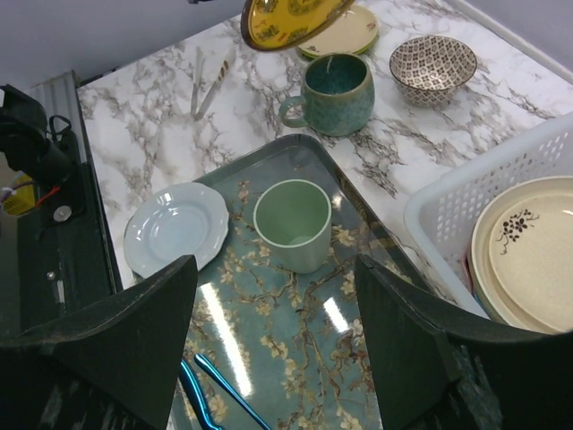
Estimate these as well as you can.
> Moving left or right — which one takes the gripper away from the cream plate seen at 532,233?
Left.
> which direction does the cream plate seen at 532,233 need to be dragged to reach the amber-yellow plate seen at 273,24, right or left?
Left.
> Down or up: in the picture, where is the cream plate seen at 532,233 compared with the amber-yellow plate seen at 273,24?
Down.
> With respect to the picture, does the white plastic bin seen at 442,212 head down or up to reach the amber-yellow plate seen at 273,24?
Up.
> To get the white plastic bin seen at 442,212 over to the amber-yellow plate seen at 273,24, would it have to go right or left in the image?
Left.
